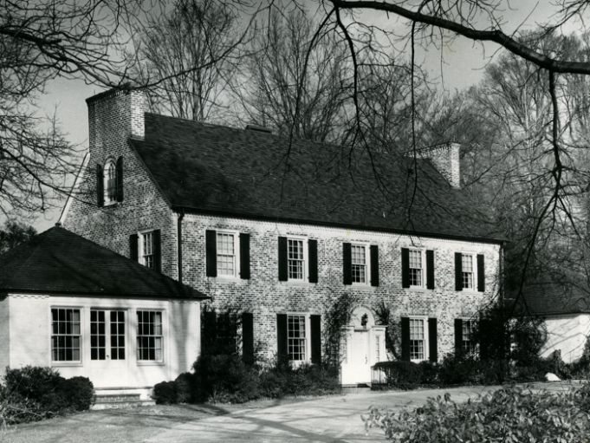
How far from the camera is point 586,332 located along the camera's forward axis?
37.7 meters

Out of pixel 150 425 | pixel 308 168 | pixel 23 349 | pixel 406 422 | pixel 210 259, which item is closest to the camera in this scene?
pixel 406 422

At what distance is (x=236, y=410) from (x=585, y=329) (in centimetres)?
1971

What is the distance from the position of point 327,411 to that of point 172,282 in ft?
23.5

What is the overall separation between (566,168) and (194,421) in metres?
12.8

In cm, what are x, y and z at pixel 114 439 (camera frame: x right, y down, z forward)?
(-317, 384, 1688)

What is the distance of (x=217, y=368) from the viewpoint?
82.3ft

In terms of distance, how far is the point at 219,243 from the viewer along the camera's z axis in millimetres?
28948

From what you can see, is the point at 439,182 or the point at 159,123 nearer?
the point at 159,123

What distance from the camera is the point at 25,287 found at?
2330 cm

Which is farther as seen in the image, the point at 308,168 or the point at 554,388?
the point at 308,168

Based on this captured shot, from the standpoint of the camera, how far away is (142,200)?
95.5 feet

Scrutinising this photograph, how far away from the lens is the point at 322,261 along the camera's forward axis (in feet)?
103

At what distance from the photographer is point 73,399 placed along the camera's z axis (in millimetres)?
22555

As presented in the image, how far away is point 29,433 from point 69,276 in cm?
706

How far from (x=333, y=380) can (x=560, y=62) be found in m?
21.0

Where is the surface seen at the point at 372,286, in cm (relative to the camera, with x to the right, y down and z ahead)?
(270, 225, 3296)

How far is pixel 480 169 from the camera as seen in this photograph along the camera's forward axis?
44150mm

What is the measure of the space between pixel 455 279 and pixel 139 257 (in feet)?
41.4

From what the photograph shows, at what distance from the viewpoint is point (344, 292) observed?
32057mm

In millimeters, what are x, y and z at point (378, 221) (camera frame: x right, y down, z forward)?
(2906, 0, 33236)

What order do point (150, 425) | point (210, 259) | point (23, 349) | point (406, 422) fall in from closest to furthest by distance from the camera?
point (406, 422), point (150, 425), point (23, 349), point (210, 259)
